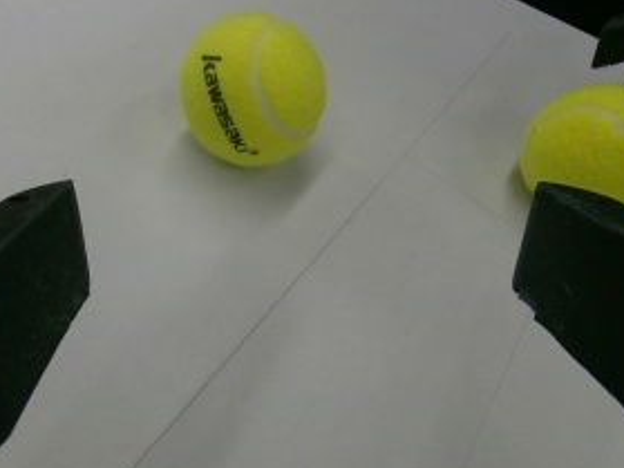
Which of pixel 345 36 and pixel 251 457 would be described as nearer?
pixel 251 457

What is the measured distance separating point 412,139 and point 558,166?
0.076m

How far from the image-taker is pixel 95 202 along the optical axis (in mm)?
201

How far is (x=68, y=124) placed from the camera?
0.223 meters

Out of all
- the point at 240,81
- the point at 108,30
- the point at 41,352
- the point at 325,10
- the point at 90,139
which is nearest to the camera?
the point at 41,352

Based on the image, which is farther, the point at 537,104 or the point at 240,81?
the point at 537,104

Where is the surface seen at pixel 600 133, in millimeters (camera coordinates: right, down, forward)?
(129, -45, 230)

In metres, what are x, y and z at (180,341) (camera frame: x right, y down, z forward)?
(-0.049, 0.040, 0.176)

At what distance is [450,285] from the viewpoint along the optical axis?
22.8cm

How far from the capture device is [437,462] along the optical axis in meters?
0.177

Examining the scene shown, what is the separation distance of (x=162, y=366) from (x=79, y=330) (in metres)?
0.033

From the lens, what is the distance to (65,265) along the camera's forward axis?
83 millimetres

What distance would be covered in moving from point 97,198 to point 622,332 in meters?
0.191

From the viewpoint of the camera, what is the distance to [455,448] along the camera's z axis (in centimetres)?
18.2

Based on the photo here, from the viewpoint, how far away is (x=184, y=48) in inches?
11.00

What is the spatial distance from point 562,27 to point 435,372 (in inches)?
13.65

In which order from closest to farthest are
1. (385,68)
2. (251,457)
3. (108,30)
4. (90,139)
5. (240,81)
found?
(251,457)
(240,81)
(90,139)
(108,30)
(385,68)

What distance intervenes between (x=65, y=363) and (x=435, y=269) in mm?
161

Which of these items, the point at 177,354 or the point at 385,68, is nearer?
the point at 177,354

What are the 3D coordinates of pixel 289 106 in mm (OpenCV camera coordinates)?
(-10, -52, 198)

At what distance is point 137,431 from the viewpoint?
0.505 feet

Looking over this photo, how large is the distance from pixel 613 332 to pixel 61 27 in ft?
0.966

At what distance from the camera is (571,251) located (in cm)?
8.5
